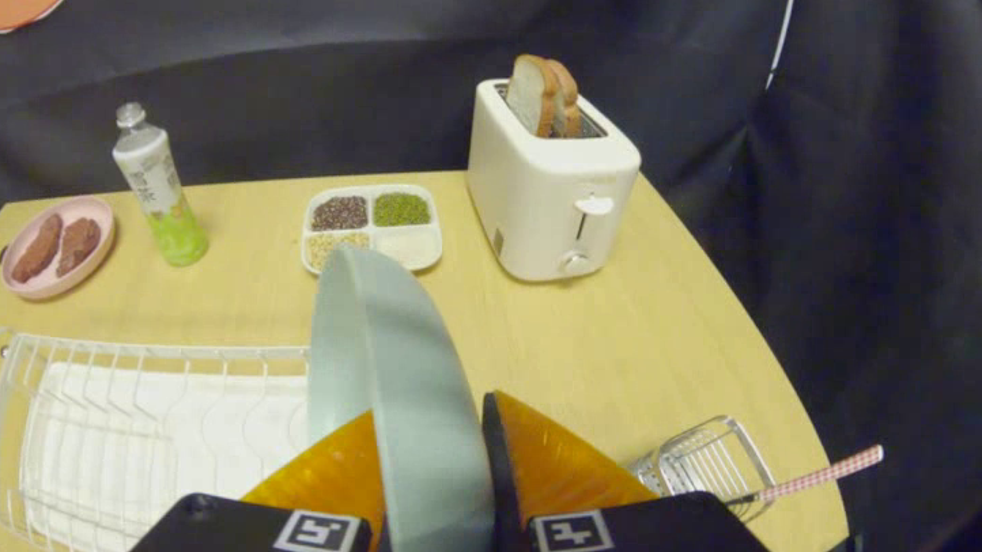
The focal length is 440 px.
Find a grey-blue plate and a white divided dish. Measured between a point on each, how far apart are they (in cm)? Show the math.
Grey-blue plate: at (393, 381), depth ≈ 9.7 cm
White divided dish: at (374, 229), depth ≈ 51.7 cm
Gap across the image ≈ 9.1 cm
Depth gap = 51.7 − 9.7 = 42.0 cm
Straight-line distance = √(gap across the image² + depth gap²) = √(9.1² + 42.0²) = 43.0 cm
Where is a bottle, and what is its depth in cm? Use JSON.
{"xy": [159, 191], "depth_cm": 39.1}
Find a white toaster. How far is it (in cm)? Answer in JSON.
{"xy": [552, 191], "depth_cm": 39.0}
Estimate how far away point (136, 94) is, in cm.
51.2
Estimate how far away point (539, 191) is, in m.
0.392
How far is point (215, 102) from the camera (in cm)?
56.4
